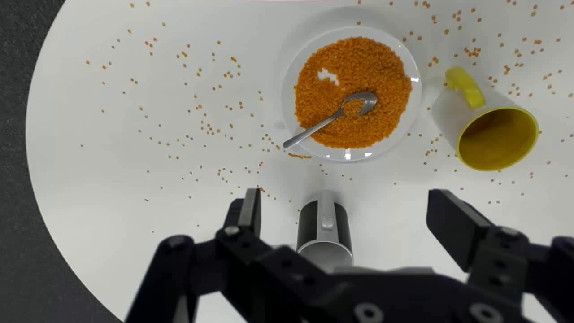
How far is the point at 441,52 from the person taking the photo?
38.6 centimetres

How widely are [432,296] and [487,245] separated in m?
0.037

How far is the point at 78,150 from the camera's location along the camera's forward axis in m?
0.518

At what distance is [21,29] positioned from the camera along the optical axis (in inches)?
43.68

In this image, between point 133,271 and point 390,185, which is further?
point 133,271

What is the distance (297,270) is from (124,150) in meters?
0.501

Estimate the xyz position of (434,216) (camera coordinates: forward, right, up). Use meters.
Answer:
(0.153, 0.076, -0.027)

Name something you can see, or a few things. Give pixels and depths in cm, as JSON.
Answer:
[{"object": "spoon", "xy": [333, 116], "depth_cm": 42.9}, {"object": "shallow dish", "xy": [340, 154], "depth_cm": 45.9}, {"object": "yellow-lined mug", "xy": [489, 129], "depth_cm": 40.9}, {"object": "orange grains", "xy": [347, 82], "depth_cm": 40.6}, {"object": "black-and-white mug", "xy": [326, 231], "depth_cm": 45.1}]

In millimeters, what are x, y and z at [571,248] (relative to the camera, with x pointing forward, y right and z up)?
(103, 97, -29)

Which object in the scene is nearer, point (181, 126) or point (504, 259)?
point (504, 259)

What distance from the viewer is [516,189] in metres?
0.476

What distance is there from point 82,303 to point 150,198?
1.843m

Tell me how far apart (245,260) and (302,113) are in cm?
35.6

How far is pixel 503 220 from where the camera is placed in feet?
1.666

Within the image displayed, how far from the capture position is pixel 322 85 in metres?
0.413

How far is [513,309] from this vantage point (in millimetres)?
70

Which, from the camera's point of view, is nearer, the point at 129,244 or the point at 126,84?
the point at 126,84

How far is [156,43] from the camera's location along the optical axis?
0.414 metres
